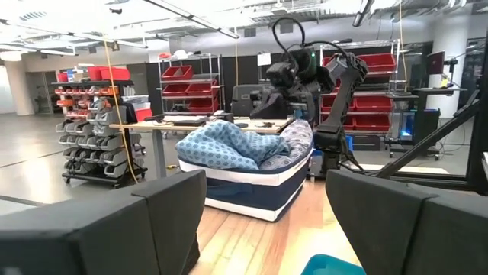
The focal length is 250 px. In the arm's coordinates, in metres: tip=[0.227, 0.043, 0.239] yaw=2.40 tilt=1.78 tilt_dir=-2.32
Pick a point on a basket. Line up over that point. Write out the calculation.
Basket: pixel (259, 190)
Where the gripper would land: below the picture
Error right in the picture ≈ 0.011 m
Error up in the picture ≈ 0.370 m
Picture right, in the arm's axes = (cos(yaw), sin(yaw)) = (cos(2.40), sin(2.40)) = (-0.737, 0.675)
Picture up, in the arm's axes = (-sin(yaw), cos(yaw)) = (-0.675, -0.737)
Move = error right × picture right + error up × picture up = 0.011 × (-0.737, 0.675) + 0.370 × (-0.675, -0.737) = (-0.258, -0.265) m
Goal = tip + move = (0.227, 0.043) + (-0.258, -0.265) = (-0.031, -0.222) m
Distance to move = √((-0.258)² + (-0.265)²) = 0.370 m
Already lined up (within 0.02 m)? 0.370 ≥ 0.02, so no
